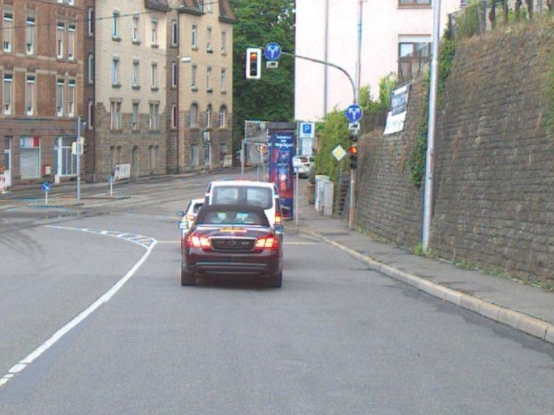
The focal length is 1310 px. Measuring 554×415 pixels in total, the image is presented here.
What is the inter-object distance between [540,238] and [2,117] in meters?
60.8

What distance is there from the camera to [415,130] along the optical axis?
130 feet

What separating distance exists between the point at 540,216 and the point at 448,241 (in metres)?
8.16

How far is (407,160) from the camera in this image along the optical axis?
1565 inches

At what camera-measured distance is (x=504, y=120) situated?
27213mm

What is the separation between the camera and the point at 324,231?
1957 inches

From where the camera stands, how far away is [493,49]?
29792 mm

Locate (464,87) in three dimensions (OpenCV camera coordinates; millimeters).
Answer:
(4638, -2846, 32757)

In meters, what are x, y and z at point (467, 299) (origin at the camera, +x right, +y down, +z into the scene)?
(2.94, 1.35, 20.32)

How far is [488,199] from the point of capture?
27.2 meters

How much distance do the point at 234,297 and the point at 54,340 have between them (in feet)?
22.6

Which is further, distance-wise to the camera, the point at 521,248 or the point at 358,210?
the point at 358,210

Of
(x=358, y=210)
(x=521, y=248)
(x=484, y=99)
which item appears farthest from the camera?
(x=358, y=210)

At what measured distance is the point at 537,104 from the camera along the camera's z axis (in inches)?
965

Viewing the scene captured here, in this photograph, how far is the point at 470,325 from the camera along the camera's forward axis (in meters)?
17.1

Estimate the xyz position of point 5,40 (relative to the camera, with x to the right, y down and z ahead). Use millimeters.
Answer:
(-16574, -9671, 79150)

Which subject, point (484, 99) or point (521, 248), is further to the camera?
point (484, 99)

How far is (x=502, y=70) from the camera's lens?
92.7 ft

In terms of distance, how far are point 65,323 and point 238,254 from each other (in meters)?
6.93

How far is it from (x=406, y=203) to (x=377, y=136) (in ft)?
34.3

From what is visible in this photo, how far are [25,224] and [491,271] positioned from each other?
107ft

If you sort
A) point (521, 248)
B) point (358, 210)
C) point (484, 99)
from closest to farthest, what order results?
1. point (521, 248)
2. point (484, 99)
3. point (358, 210)
